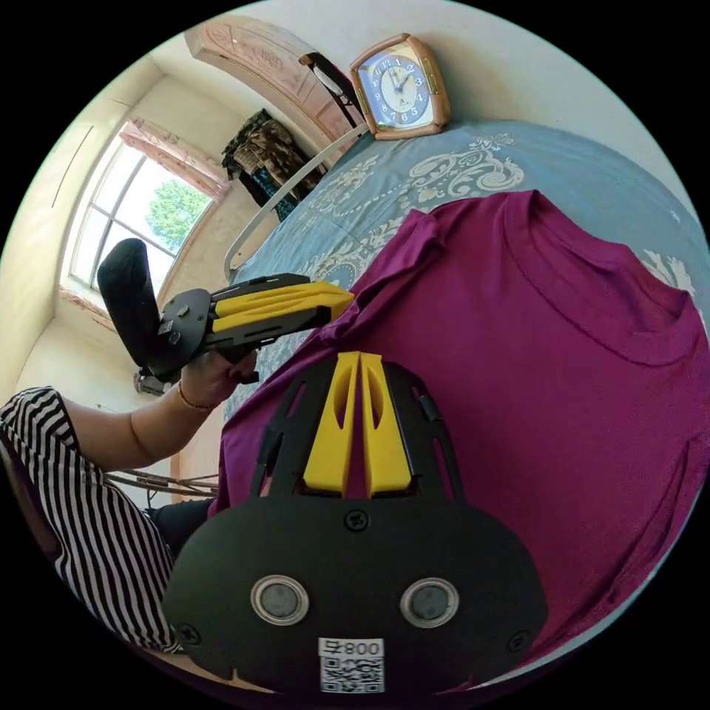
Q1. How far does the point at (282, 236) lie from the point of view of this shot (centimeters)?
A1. 71.3 cm

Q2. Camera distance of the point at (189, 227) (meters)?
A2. 2.168 m

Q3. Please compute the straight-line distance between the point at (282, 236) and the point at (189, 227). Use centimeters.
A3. 307.5 cm

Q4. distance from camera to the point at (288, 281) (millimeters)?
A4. 165 mm

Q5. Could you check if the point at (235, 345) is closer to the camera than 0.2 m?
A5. yes

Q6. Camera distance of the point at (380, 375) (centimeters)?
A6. 10.3 cm

